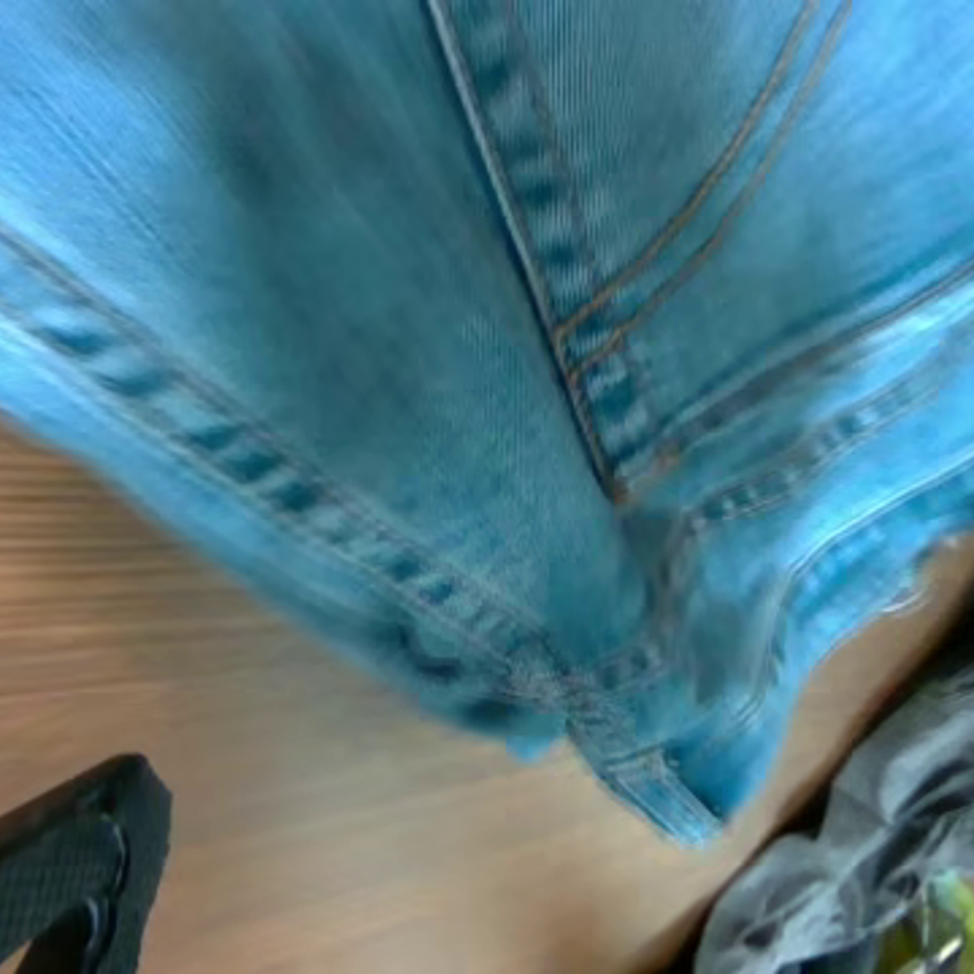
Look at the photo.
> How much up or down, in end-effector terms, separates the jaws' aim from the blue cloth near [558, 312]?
Up: 2.5 centimeters.
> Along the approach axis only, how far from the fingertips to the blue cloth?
10.9 centimeters.
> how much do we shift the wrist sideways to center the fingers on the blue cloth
Left: 0.7 centimeters.
